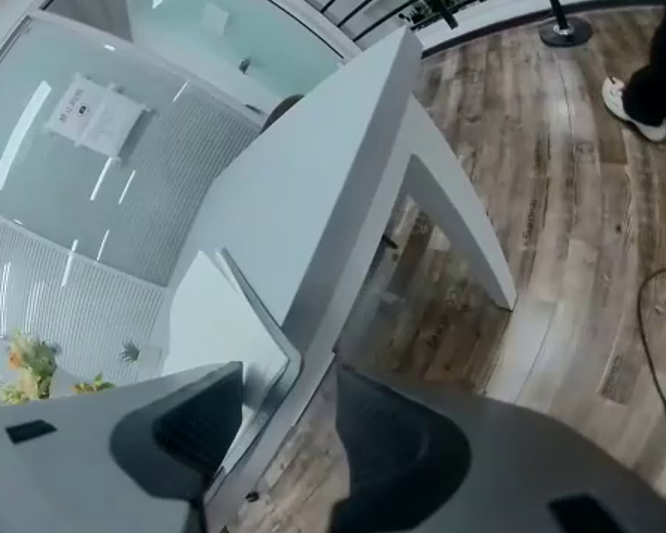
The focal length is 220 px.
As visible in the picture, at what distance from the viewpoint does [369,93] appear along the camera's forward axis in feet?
0.414

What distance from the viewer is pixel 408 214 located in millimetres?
1014

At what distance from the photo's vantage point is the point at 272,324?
11.1cm

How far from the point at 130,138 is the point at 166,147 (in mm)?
195

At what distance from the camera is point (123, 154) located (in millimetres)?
733

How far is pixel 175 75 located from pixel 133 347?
4.389 feet

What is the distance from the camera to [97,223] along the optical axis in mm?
727

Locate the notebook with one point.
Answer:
(209,317)

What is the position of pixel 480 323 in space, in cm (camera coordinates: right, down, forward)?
(47.5, 18.2, 67.7)

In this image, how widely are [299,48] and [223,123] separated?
1019mm

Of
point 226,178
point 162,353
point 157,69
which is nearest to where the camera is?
point 162,353

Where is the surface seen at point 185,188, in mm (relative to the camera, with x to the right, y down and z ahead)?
(-759, -408, 978)

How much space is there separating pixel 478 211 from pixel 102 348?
5.357ft

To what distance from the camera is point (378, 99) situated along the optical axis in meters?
0.118

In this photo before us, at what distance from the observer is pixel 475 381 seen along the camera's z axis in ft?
2.033

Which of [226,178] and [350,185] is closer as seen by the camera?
[350,185]

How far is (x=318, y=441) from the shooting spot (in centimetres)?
87.8
